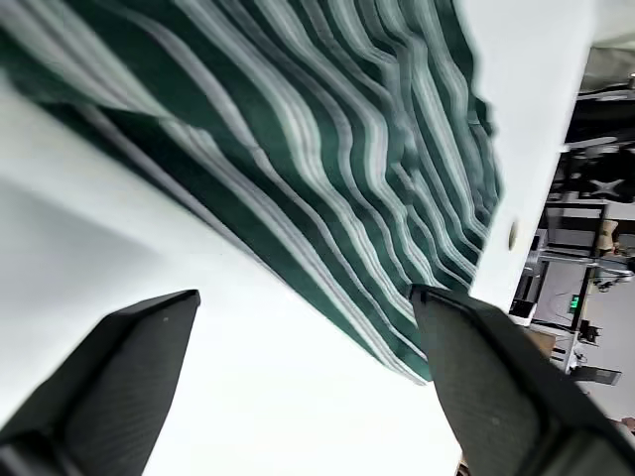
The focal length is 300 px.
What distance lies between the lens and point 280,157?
13.1cm

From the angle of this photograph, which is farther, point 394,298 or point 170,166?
point 394,298

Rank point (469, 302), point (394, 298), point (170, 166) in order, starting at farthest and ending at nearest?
point (394, 298) → point (170, 166) → point (469, 302)

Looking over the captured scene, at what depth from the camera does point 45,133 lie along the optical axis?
0.296 feet

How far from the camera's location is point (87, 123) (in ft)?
0.321

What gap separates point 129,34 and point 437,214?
0.757 ft

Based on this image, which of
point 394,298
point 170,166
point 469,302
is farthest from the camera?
point 394,298

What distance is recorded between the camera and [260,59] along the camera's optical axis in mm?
119

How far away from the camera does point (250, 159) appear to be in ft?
0.410

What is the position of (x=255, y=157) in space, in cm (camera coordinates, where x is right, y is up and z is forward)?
(-2.5, 4.3, 12.6)

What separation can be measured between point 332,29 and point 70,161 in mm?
126

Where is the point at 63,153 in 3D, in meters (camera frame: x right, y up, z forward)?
(-0.079, 0.033, 0.094)

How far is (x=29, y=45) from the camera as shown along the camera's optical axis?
0.079 metres

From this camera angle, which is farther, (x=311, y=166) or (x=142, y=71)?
(x=311, y=166)

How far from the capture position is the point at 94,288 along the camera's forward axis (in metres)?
0.106

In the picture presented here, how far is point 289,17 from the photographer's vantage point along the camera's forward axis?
127 mm

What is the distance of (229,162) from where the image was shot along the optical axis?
0.399 ft

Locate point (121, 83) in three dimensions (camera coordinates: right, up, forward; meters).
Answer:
(-0.062, 0.057, 0.097)

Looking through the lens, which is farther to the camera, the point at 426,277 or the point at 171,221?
the point at 426,277

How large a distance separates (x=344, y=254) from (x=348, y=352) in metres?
0.080

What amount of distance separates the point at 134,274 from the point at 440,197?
23.1 cm

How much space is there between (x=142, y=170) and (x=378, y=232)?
5.19 inches

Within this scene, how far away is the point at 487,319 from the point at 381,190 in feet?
0.418
